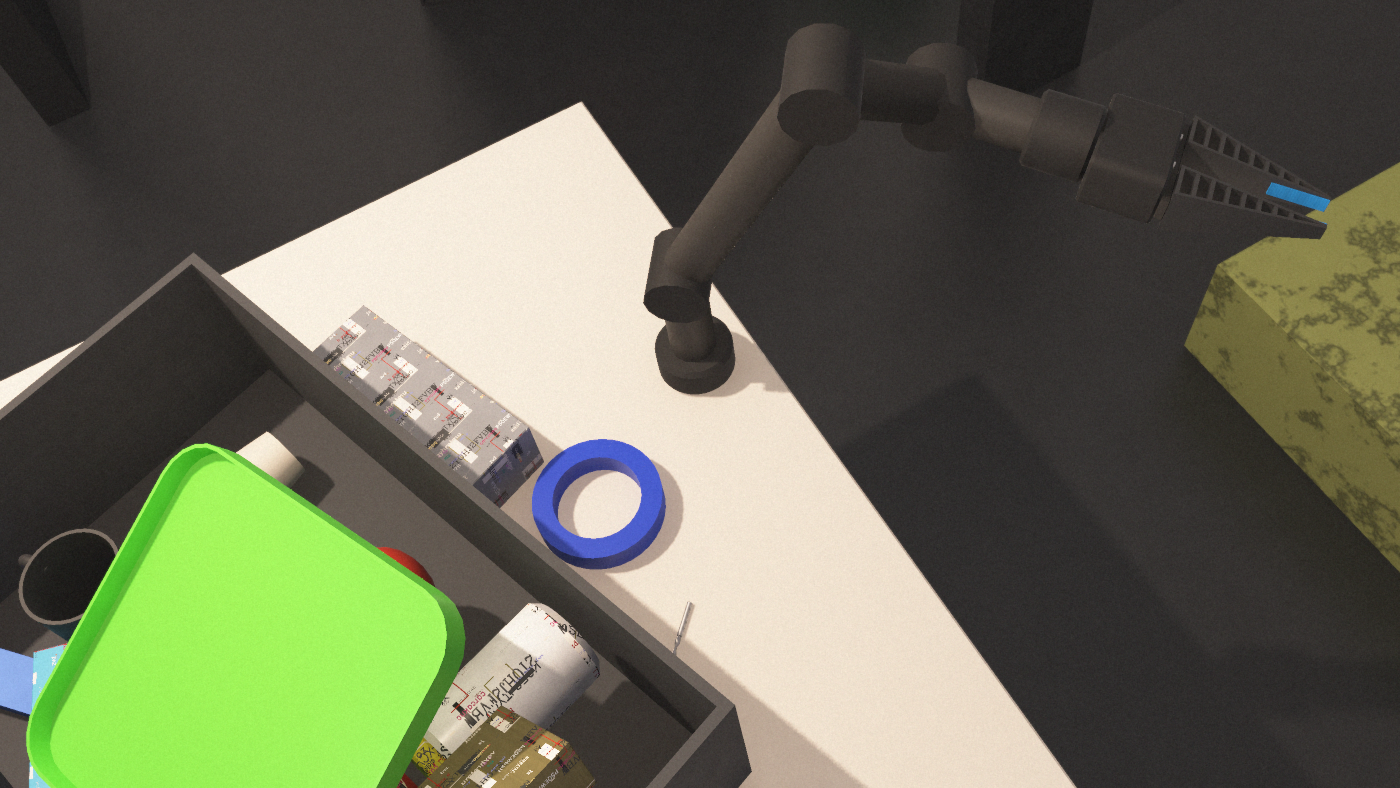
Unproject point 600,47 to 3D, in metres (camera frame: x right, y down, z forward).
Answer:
(-0.204, -0.710, 2.622)

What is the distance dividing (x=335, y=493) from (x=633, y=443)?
0.877 ft

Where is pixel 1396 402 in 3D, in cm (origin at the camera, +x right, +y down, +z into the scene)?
(97.2, 1.2, 178.4)

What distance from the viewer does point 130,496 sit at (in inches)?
45.31

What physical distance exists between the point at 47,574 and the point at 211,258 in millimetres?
1531

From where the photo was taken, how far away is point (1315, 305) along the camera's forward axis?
1.876 m

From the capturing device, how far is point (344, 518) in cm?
111.8

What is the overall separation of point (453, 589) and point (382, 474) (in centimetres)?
13.5

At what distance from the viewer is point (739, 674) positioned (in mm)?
1014

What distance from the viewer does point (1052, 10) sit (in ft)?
7.486

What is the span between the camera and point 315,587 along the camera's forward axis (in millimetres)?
853

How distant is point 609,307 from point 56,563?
515 millimetres

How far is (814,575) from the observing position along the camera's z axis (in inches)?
41.35

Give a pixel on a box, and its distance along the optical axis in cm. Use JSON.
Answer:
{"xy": [434, 405], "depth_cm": 109.4}

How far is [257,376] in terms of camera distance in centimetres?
120.0

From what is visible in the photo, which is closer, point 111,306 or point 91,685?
point 91,685

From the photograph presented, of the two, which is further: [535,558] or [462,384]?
[462,384]
